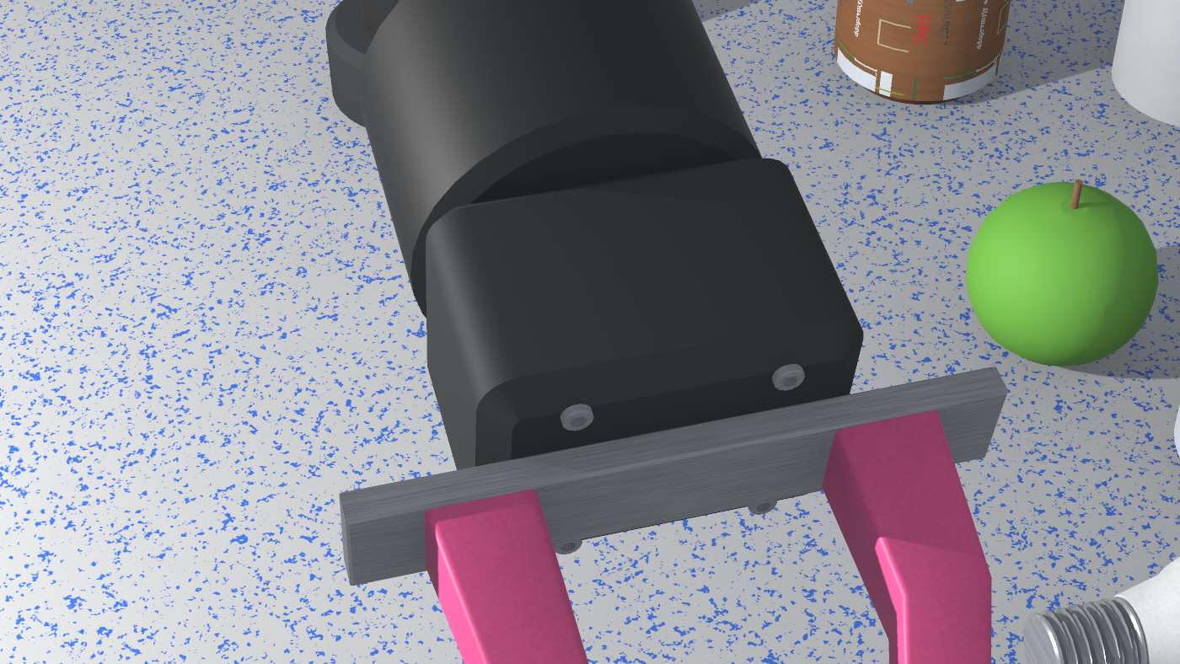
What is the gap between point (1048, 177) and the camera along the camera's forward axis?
2.477 ft

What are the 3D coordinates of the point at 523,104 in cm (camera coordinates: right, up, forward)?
(-1.1, 3.7, 33.4)

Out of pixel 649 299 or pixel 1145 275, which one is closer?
pixel 649 299

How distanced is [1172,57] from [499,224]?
0.499 meters

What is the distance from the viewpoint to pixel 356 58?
0.758 meters

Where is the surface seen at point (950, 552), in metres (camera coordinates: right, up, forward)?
(0.055, -0.033, 0.311)

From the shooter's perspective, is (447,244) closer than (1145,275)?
Yes

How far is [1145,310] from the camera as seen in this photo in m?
0.656

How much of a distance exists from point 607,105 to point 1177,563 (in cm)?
30.5

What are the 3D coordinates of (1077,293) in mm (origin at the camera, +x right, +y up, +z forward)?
(153, 12, 642)

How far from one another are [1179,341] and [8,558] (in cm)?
38.6

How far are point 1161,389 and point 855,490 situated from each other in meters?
0.382

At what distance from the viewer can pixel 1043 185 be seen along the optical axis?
26.27 inches

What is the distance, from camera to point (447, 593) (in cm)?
30.8

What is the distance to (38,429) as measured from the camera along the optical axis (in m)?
0.663

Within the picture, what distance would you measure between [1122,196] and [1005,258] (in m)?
0.116

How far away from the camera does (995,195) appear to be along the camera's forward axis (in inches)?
29.44

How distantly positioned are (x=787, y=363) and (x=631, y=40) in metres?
0.065

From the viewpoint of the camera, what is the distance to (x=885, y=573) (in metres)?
0.312

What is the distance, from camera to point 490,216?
0.328 m

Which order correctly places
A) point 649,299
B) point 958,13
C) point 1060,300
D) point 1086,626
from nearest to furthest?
point 649,299
point 1086,626
point 1060,300
point 958,13

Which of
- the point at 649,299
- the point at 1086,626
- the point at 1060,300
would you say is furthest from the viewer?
the point at 1060,300

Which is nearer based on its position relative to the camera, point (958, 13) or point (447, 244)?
point (447, 244)
